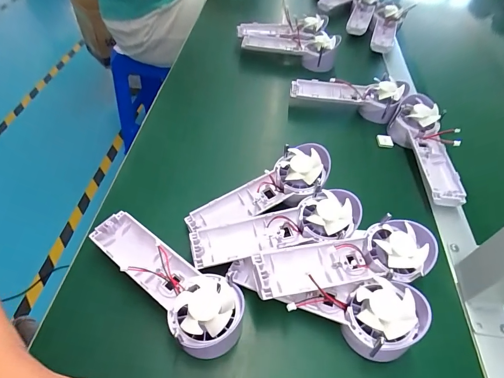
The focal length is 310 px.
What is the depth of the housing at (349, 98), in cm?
50.8
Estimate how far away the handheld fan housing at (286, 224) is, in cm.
31.8
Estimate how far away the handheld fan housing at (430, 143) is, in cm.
43.0
